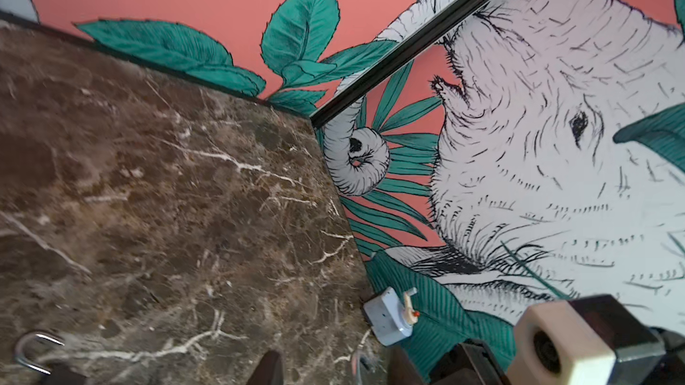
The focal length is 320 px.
After a vertical flip (top swapped with bottom), which half of the image would the marble at pixel [109, 205] be in, right or left?

left

Someone facing the camera is told to glance toward the marble at pixel [109, 205]. With 12 o'clock straight ahead, should they glance nearer 9 o'clock or 3 o'clock?

3 o'clock

